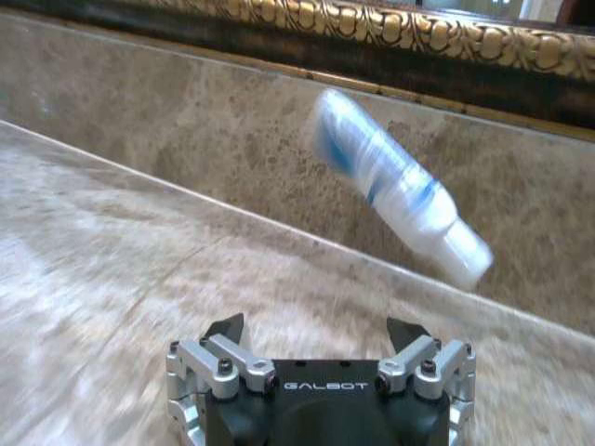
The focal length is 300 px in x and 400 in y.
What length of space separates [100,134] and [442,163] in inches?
17.36

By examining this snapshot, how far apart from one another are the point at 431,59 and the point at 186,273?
0.250 m

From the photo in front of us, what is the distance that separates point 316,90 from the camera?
30.6 cm

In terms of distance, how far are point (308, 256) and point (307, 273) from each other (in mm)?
25

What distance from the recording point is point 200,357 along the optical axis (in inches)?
5.07

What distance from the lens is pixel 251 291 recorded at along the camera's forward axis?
0.826 feet

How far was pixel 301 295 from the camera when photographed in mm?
258

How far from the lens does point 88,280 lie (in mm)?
230

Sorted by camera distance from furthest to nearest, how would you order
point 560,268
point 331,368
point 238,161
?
point 238,161 → point 560,268 → point 331,368

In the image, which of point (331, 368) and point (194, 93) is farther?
point (194, 93)

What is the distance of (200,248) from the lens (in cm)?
29.0

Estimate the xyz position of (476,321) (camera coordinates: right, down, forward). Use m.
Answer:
(0.158, 0.061, 0.267)

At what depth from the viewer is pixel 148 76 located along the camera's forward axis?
0.373m

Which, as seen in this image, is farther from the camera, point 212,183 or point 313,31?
point 212,183

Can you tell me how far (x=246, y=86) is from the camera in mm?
330

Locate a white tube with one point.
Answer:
(400, 188)

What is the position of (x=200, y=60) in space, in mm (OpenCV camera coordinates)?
(-113, -144, 344)

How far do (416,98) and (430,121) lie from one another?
0.021 m
